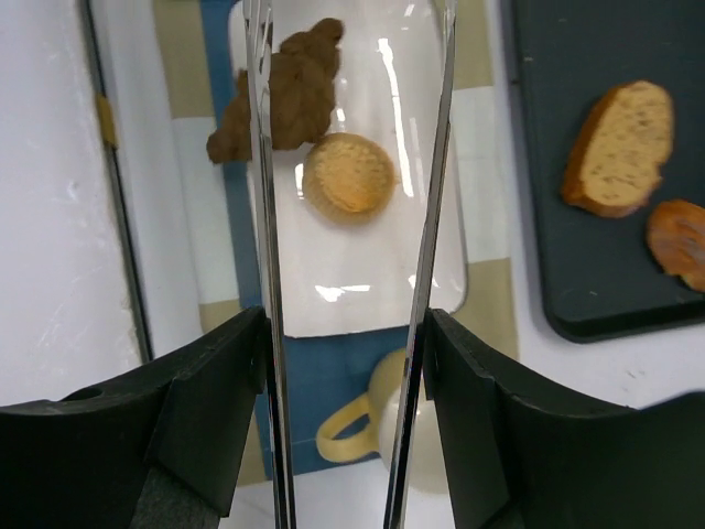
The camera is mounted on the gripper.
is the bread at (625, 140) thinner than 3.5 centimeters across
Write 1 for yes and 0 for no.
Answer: 0
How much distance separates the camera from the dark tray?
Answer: around 37.6 centimeters
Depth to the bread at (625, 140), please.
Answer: around 34.9 centimeters
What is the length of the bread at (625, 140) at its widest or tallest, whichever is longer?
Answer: around 11.4 centimeters
